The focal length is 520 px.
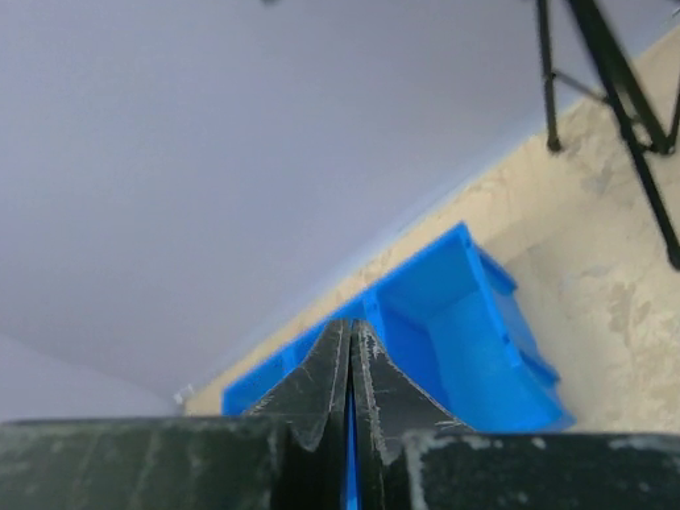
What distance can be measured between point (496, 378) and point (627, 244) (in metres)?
0.213

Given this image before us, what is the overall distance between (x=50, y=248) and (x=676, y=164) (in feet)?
2.938

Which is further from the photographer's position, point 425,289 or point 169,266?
point 169,266

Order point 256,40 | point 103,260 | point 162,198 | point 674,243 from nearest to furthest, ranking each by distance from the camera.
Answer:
point 674,243 < point 256,40 < point 162,198 < point 103,260

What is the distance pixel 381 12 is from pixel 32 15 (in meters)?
0.417

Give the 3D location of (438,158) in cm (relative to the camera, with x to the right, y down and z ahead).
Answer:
(15.3, -14.9, 80.5)

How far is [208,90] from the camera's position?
2.307ft

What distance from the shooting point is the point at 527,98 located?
752 millimetres

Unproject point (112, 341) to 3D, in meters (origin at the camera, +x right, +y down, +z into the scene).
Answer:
(-0.439, 0.168, 1.005)

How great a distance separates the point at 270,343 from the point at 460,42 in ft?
1.990

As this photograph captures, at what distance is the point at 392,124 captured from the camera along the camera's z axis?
761mm

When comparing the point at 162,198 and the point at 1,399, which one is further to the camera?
the point at 1,399

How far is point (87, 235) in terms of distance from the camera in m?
0.837

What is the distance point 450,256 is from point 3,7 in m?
0.600

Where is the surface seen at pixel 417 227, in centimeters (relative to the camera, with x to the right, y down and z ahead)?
(12.5, -4.4, 83.7)

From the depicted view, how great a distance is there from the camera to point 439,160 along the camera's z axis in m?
0.808

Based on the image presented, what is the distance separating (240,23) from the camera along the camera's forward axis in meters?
0.651

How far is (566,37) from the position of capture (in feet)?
2.285

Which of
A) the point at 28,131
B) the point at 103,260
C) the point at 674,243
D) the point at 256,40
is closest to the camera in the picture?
the point at 674,243

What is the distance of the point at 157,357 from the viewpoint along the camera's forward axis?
41.27 inches

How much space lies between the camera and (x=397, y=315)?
2.196 feet

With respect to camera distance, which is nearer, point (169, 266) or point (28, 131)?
point (28, 131)

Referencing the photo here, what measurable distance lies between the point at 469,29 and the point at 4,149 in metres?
0.653
